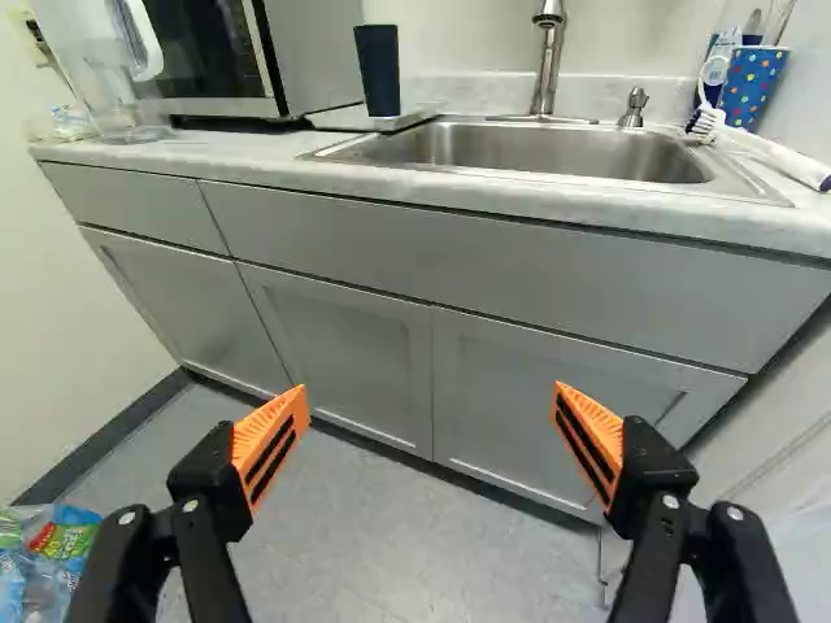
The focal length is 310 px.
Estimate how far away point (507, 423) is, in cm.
66.6
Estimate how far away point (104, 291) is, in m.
0.918
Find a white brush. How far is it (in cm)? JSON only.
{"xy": [775, 156], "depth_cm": 40.6}
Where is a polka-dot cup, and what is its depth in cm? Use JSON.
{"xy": [752, 88], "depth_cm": 52.6}
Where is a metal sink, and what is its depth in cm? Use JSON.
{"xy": [544, 152], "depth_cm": 72.6}
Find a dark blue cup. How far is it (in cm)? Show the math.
Position in the image: (379, 70)
Opposite edges: (361, 71), (399, 70)
Span in the image = √((399 - 361)² + (71 - 70)²) = 38 px
True span ≈ 7.6 cm
Distance from the camera = focal length × true span / span in the image = 310 × 7.6 / 38 = 62.0 cm
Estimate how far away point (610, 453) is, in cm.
12.3
